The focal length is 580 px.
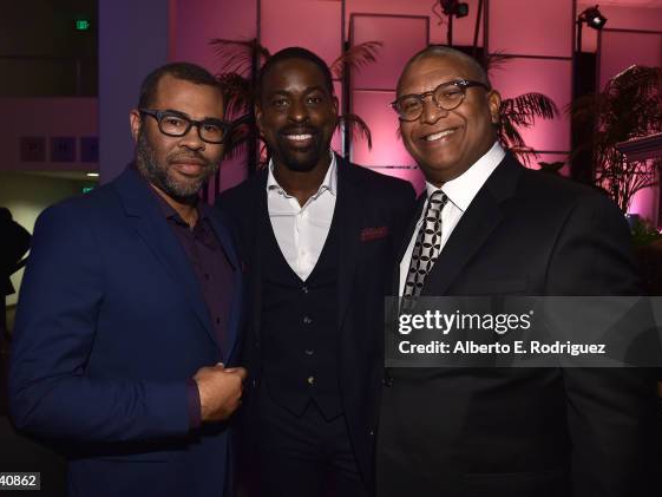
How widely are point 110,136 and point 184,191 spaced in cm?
372

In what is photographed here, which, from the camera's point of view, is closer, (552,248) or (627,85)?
(552,248)

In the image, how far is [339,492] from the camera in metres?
2.21

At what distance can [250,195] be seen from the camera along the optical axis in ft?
8.00

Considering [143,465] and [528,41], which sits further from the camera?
[528,41]

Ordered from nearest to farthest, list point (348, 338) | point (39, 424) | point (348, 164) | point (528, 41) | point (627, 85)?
point (39, 424) → point (348, 338) → point (348, 164) → point (627, 85) → point (528, 41)

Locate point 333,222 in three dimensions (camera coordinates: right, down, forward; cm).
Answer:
(1, -10, 230)

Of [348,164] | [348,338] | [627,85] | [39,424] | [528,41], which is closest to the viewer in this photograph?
[39,424]

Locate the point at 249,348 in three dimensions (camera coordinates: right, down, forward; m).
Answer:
(-0.31, 0.38, 2.17)

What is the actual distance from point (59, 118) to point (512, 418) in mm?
10183

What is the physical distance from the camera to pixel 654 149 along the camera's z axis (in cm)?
535

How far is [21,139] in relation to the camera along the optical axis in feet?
32.6

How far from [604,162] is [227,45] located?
6.13 m

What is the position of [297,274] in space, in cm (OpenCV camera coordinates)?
(-13, 10, 224)

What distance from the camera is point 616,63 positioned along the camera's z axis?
10610 mm

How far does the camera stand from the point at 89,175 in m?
12.5

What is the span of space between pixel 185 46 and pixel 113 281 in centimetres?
883

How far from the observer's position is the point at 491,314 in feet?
4.95

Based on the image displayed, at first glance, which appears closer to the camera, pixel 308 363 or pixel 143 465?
pixel 143 465

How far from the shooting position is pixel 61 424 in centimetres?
128

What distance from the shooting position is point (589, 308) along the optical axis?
4.51 feet

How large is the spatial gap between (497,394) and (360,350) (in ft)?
2.29

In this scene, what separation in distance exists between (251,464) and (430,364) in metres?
1.06
